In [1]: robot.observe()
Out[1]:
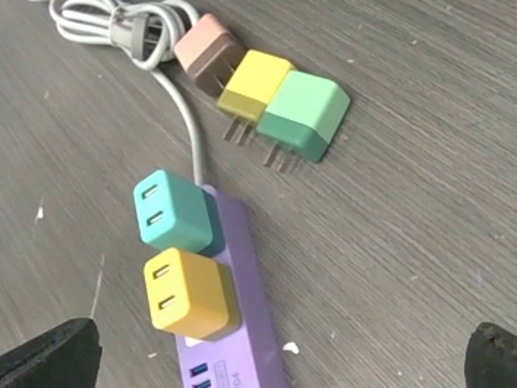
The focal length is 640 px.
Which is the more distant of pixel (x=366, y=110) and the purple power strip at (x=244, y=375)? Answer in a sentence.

Of pixel (x=366, y=110) and the purple power strip at (x=244, y=375), the more distant from the viewpoint is pixel (x=366, y=110).

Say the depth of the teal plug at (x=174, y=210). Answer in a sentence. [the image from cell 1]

Seen from the camera, the teal plug at (x=174, y=210) lies at a depth of 34.3 centimeters.

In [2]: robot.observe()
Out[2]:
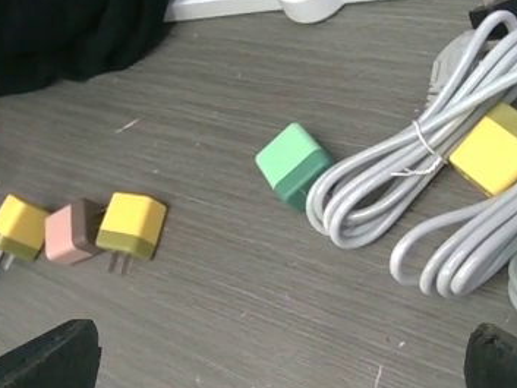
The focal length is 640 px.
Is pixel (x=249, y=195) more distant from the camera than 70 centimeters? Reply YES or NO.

NO

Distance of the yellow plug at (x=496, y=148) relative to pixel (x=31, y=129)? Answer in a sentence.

The distance separating pixel (x=31, y=129) and the yellow plug at (x=496, y=148) is roughly 44.3 centimeters.

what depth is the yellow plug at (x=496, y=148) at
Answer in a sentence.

The yellow plug at (x=496, y=148) is at a depth of 35.1 centimeters.

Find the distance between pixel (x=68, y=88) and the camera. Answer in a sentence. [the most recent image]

Seen from the camera, pixel (x=68, y=88) lies at a depth of 61.6 centimeters.

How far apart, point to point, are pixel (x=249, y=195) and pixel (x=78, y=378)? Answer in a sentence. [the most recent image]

As the crow flies, pixel (x=249, y=195) to pixel (x=78, y=378) is 32.8 centimeters.

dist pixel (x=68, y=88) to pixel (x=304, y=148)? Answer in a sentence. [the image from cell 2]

A straight line from pixel (x=68, y=88) to pixel (x=304, y=148) would be 29.4 centimeters long.

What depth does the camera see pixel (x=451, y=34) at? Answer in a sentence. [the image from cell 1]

The distance between the lens and pixel (x=451, y=34) is 37.4 centimeters.

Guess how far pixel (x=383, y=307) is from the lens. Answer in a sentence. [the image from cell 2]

Pixel (x=383, y=307) is at a depth of 37.7 centimeters.

